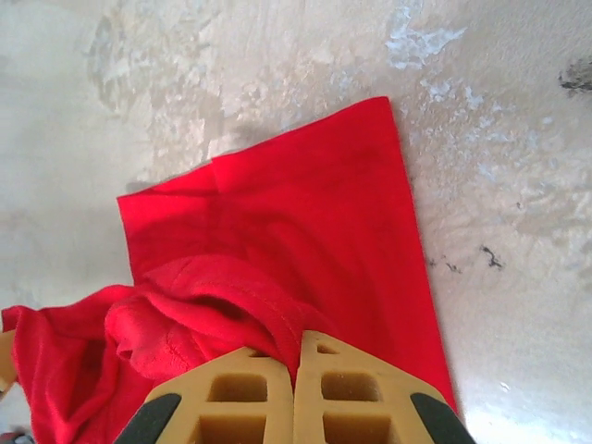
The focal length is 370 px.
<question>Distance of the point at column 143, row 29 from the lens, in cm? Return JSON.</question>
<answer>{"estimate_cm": 26.7}</answer>
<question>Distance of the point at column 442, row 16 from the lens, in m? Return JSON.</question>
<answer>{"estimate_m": 0.151}</answer>
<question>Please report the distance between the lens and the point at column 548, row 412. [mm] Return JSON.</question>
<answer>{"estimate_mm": 144}</answer>
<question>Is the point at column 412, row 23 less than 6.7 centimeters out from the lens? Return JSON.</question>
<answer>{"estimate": false}</answer>
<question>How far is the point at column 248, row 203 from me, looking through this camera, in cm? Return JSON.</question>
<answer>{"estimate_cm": 21.7}</answer>
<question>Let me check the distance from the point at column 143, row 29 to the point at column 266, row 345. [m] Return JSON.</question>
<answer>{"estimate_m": 0.272}</answer>
